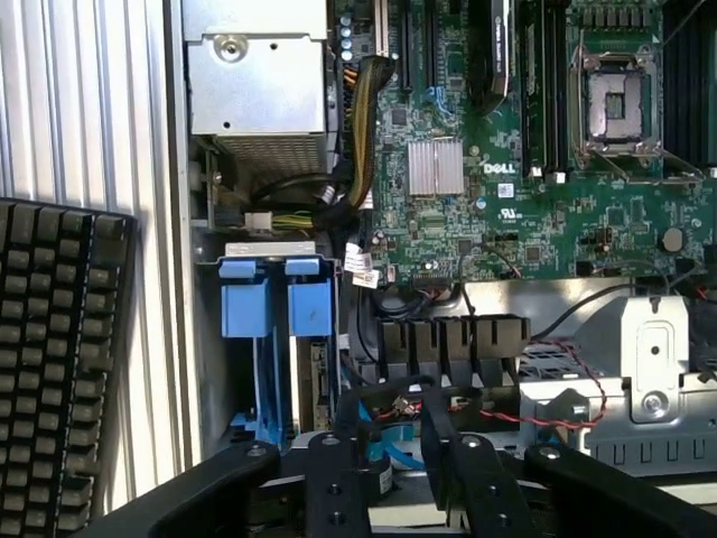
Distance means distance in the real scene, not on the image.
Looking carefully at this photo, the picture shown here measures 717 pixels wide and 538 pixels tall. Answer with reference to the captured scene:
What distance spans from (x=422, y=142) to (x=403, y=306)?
0.432 ft

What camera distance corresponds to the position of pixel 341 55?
0.345 meters

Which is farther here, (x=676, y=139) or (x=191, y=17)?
(x=676, y=139)

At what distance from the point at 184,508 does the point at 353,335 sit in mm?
287

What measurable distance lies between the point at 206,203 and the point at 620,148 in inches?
13.23

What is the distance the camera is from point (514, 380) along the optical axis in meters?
0.290

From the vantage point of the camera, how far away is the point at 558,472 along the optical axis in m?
0.092

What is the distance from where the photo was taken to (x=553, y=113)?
35.5 centimetres

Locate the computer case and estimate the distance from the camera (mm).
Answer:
(179, 280), 205 mm

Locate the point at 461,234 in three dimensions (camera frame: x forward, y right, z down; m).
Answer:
(0.366, 0.085, -0.033)

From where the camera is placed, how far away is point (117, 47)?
1.194 feet

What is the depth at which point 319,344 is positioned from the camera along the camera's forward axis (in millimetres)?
229

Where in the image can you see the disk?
(304, 370)

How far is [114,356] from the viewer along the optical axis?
36.0 centimetres

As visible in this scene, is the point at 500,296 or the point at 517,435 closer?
the point at 517,435

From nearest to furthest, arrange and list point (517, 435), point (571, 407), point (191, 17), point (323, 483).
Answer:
point (323, 483) → point (191, 17) → point (571, 407) → point (517, 435)

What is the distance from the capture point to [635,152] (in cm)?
36.7

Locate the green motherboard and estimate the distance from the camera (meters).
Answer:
(504, 167), 0.366 meters

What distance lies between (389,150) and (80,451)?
0.342m

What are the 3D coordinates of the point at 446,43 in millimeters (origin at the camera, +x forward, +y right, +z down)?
(359, 73, -189)
